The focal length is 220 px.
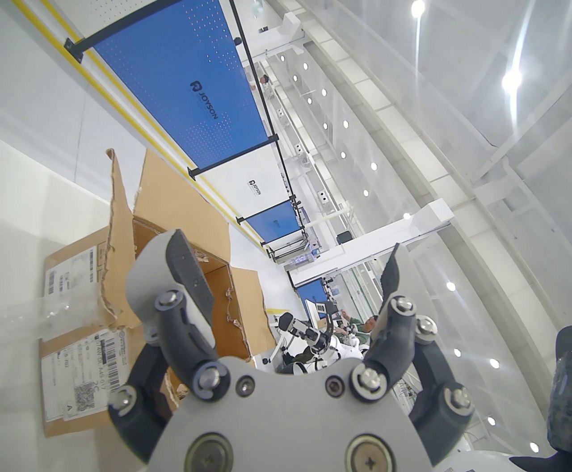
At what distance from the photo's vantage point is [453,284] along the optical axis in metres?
5.924

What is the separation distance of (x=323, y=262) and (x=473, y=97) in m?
5.265

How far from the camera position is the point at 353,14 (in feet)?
19.660

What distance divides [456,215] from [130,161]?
6.490m

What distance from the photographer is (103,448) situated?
0.255 meters

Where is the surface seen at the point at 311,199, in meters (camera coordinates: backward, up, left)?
(-8.341, 1.425, -0.767)

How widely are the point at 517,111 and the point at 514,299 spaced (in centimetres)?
397.8

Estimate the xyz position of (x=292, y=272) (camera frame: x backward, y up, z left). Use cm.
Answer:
(-632.3, -108.6, -4.3)

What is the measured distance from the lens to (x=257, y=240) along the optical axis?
4528 millimetres

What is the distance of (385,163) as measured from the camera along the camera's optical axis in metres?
6.677

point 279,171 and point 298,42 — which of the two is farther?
point 298,42

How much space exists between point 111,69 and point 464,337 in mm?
8530

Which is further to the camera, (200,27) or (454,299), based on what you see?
(454,299)

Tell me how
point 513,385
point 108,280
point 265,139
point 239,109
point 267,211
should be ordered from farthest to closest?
point 513,385 → point 267,211 → point 265,139 → point 239,109 → point 108,280

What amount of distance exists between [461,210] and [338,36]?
696.7cm

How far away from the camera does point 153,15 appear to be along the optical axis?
1307 mm

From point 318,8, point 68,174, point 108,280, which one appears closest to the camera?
point 108,280

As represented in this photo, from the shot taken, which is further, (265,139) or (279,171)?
(279,171)

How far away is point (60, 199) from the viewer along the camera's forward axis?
0.348 metres

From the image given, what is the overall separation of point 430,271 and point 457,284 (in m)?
0.775

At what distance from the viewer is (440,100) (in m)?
5.095

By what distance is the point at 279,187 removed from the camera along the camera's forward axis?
335.7 cm

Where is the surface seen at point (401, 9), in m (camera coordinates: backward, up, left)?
(-4.803, 5.651, -2.719)
